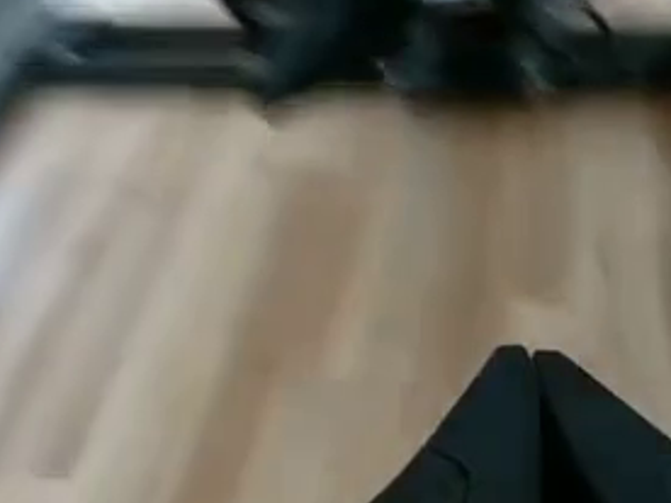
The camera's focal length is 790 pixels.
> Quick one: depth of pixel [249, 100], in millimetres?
Estimated at 643 mm.
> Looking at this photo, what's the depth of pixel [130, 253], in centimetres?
54.7 cm, roughly.
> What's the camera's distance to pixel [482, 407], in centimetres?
I'd estimate 8.4 cm.
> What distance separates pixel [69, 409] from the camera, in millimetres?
Close to 470 mm.
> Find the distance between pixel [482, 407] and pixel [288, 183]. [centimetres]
Close to 49.2 cm.
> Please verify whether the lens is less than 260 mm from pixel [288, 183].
no
